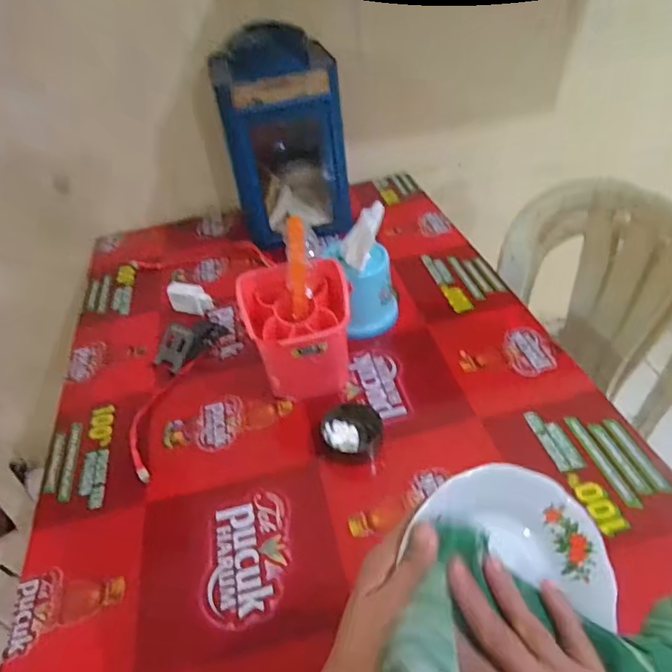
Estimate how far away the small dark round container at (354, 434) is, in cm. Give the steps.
Endpoints: (319, 430), (383, 430)
Real span ≈ 9.1 cm
Span in the image = 383 − 319 = 64 px
Focal length ≈ 520 px
Distance from the camera = focal length × real span ÷ span in the image = 520 × 9.1 ÷ 64 = 73.9 cm
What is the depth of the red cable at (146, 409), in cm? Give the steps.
Endpoints: (190, 361), (142, 484)
Real span ≈ 20.7 cm
Span in the image = √((190 − 142)² + (484 − 361)²) = 132 px
Distance from the camera = focal length × real span ÷ span in the image = 520 × 20.7 ÷ 132 = 81.5 cm
